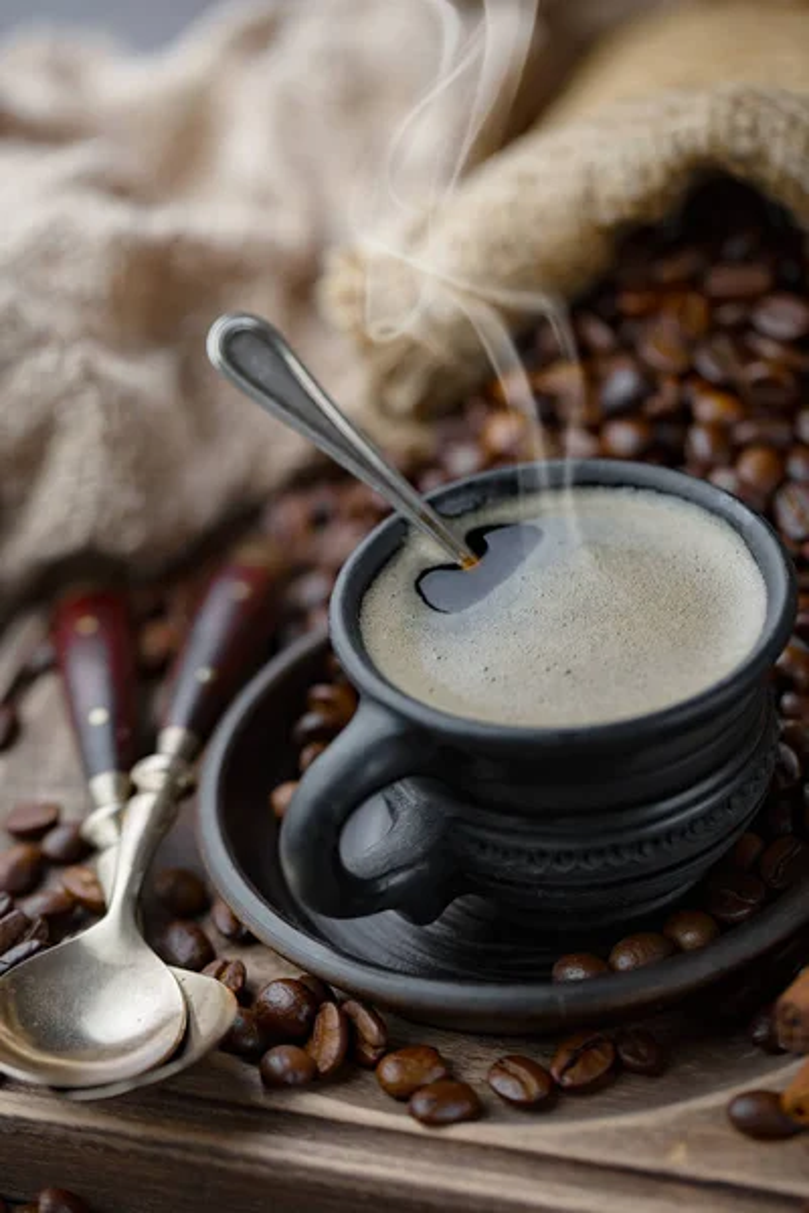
Hey, which is nearer the camera, the spoon with red handle seen at (100, 698) or the black ceramic cup seen at (532, 781)?
Options: the black ceramic cup | the spoon with red handle
Answer:
the black ceramic cup
Camera distance of the metal spoon in cup seen at (318, 419)?
Options: 1801 mm | 835 mm | 387 mm | 179 mm
Answer:
387 mm
distance camera the tarnished spoon bowl seen at (195, 1044)
Options: 357 mm | 539 mm
Answer:
357 mm
Could you tell me how far apart the spoon with red handle seen at (100, 698) and the black ceramic cup seen at (532, 781) really are?
Options: 205 mm | 102 mm | 289 mm | 145 mm
Answer:
145 mm
What depth does the camera see the roasted coffee bean seen at (328, 1040) at?
Options: 362 mm | 187 mm
Answer:
362 mm
How far back from the lens is the spot at pixel (189, 520)?
Options: 277 mm | 537 mm
Answer:
537 mm
Please report the distance between the lens and the spot at pixel (522, 81).
Options: 888 mm | 1341 mm | 2025 mm | 588 mm
Answer:
588 mm
